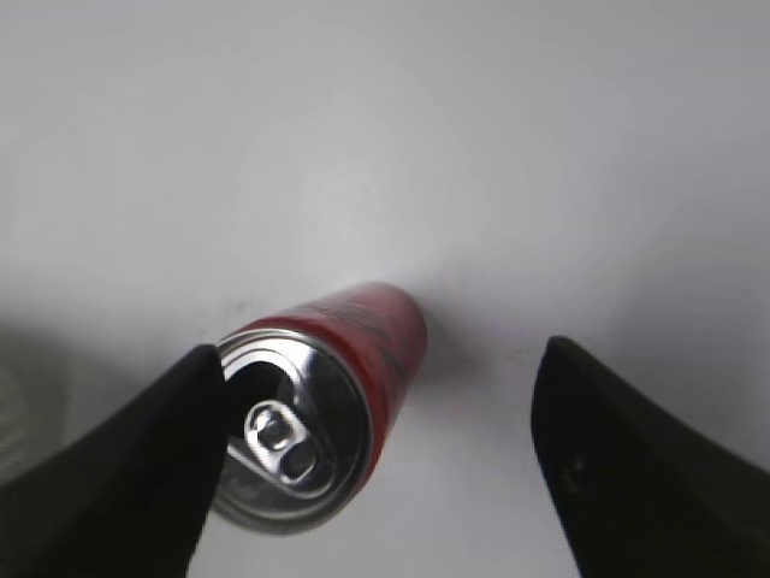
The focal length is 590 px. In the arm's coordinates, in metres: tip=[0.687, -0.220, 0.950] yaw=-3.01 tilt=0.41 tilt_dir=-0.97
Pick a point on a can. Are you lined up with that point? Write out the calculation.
Can: pixel (315, 403)
Going straight down, the gripper lands at: (398, 365)
Gap right in the image ≈ -0.016 m
Gap up in the image ≈ -0.005 m
Image right, in the arm's axes = (cos(yaw), sin(yaw)) = (cos(-3.01), sin(-3.01)) = (-0.991, -0.131)
Image up, in the arm's axes = (-sin(yaw), cos(yaw)) = (0.131, -0.991)
Move = gap right * image right + gap up * image up = -0.016 * (-0.991, -0.131) + (-0.005) * (0.131, -0.991) = (0.015, 0.007) m
Goal = tip + move = (0.687, -0.220) + (0.015, 0.007) = (0.702, -0.213) m
Distance to move = sqrt(0.015^2 + 0.007^2) = 0.017 m
Lined up (within 0.02 m)? 0.017 < 0.02, so yes
